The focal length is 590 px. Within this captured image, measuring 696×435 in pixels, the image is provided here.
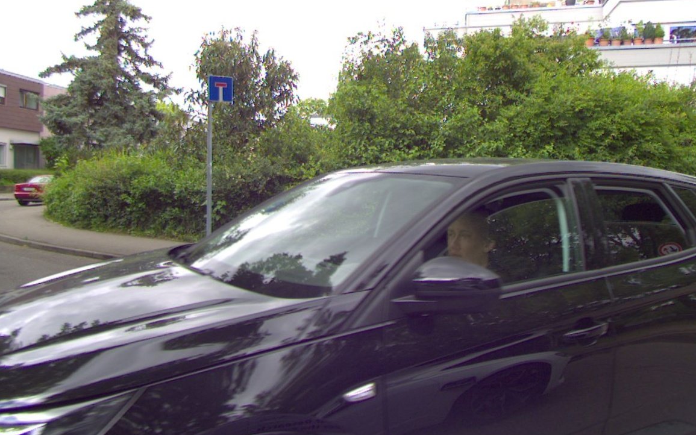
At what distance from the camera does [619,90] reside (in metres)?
10.9

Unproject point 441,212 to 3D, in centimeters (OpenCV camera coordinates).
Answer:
(61, -3, 392)

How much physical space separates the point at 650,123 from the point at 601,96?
109 cm

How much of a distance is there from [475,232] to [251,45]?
39.9 feet

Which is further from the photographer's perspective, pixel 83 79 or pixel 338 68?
pixel 83 79

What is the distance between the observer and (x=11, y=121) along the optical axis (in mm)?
35646

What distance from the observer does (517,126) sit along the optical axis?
35.0ft

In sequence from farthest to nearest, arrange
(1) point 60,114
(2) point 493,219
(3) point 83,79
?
(3) point 83,79 → (1) point 60,114 → (2) point 493,219

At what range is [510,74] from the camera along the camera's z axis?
11.5 m

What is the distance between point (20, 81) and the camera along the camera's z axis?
118 ft

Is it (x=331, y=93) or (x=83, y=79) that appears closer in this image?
(x=331, y=93)

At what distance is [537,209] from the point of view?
2.58 metres

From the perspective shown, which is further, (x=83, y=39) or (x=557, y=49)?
(x=83, y=39)

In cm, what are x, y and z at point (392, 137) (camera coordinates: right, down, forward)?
(81, -142, 1082)

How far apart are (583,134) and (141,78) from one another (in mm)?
17263

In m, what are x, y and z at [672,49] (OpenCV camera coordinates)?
(9.84, -4.93, 18.19)

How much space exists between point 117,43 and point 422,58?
14811 mm

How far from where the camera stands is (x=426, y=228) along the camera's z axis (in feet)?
12.8

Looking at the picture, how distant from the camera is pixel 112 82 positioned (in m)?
21.9

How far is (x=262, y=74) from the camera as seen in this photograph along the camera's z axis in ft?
44.2

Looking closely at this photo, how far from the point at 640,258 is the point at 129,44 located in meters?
23.0

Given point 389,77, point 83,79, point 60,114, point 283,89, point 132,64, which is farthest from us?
point 132,64

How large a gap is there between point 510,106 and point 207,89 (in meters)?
5.45
